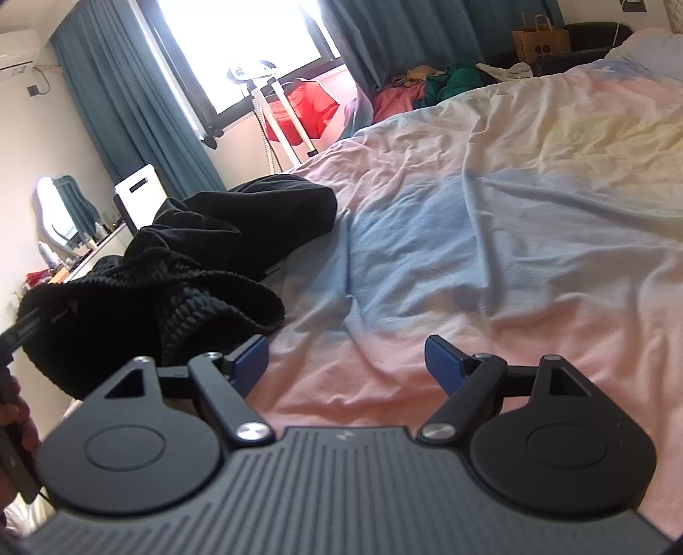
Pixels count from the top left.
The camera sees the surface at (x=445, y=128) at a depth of 58.2 cm.
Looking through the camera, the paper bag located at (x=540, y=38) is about 110.8 cm away.
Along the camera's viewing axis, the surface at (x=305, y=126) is 144.3 cm out.
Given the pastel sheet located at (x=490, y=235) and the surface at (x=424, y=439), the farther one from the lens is the pastel sheet located at (x=490, y=235).
